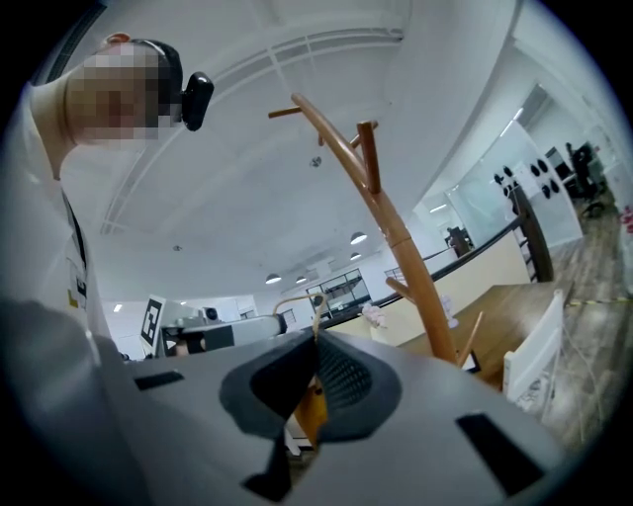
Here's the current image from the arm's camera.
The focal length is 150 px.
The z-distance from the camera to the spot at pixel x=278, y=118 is 170.4 cm.
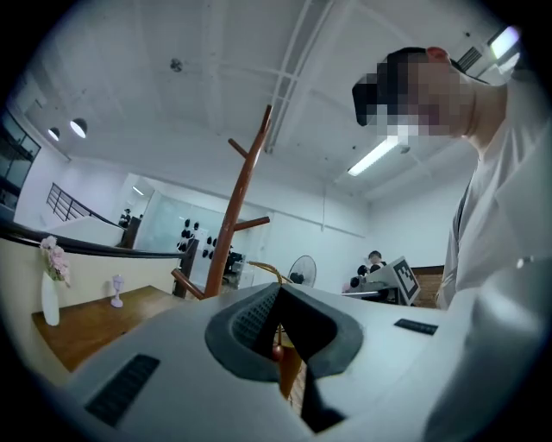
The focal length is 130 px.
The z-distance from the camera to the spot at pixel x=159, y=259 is 94.5 cm.
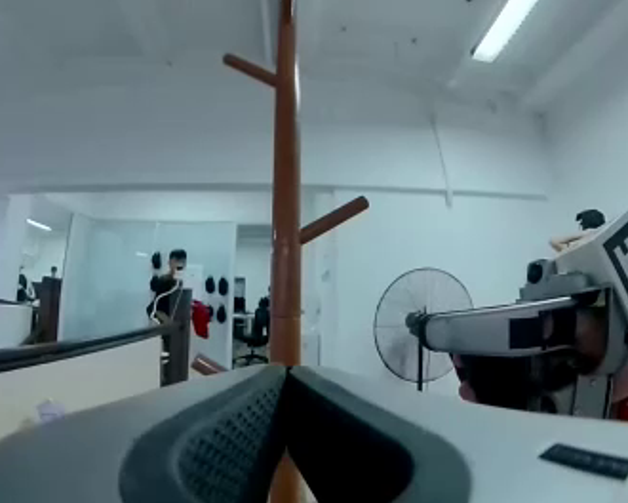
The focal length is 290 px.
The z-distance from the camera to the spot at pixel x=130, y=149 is 222.8 cm.
